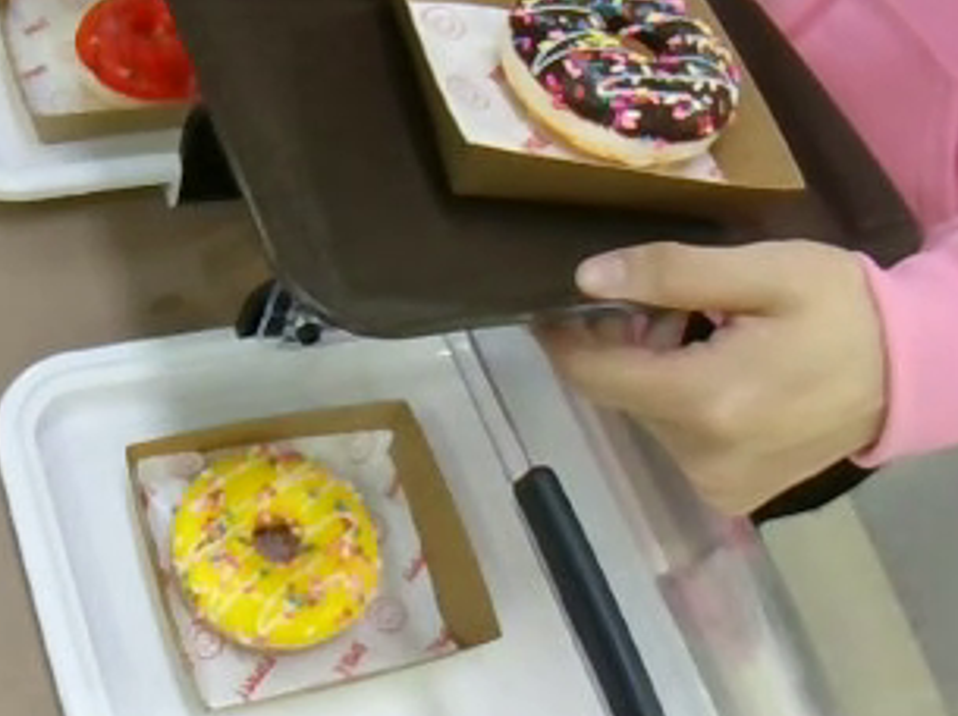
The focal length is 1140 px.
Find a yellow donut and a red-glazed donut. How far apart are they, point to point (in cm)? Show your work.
Yellow donut: pixel (274, 538), depth ≈ 49.9 cm
Red-glazed donut: pixel (127, 42), depth ≈ 62.7 cm
Gap in the image plane ≈ 30.1 cm
Depth gap = 62.7 − 49.9 = 12.8 cm
Total distance = √(gap in the image plane² + depth gap²) = √(30.1² + 12.8²) = 32.7 cm
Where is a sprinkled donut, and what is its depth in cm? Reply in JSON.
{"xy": [610, 58], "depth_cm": 38.5}
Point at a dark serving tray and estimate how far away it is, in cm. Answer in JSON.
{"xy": [303, 51], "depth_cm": 39.6}
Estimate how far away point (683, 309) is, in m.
0.36
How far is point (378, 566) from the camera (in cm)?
50.9
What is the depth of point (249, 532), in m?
0.50
